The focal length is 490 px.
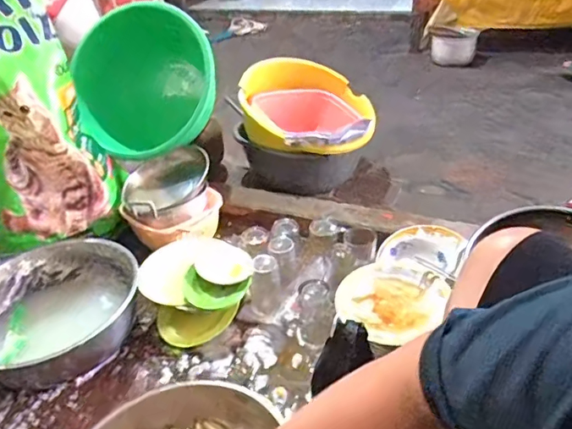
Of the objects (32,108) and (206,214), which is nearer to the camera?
(32,108)

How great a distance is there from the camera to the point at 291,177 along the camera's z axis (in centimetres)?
163.4

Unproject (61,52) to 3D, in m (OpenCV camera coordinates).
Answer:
(-0.496, -0.358, 1.088)

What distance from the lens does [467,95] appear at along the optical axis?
2.094m

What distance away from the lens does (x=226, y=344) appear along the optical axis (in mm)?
1022

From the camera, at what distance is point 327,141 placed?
134.0cm

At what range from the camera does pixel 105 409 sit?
90.7cm

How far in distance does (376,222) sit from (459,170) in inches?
19.86

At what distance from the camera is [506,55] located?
2310 millimetres

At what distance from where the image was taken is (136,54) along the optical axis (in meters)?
1.622

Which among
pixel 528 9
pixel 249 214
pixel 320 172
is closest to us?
pixel 249 214

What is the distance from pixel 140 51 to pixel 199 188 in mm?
639

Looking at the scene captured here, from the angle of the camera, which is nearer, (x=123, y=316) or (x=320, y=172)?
(x=123, y=316)

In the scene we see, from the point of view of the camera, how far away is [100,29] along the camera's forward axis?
1.585 m

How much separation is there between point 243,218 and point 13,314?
2.007ft

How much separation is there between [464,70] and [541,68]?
32.3 cm

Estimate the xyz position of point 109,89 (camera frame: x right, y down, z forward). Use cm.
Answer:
(-65.2, -46.1, 181.3)

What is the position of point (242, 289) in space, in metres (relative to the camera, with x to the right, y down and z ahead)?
(-0.096, 0.166, 1.061)

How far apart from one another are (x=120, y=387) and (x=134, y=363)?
5.8cm

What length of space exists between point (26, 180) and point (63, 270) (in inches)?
8.89

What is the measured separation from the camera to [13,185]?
1.116 meters

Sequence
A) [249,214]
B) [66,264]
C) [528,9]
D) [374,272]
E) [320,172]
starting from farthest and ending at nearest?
1. [528,9]
2. [320,172]
3. [249,214]
4. [66,264]
5. [374,272]
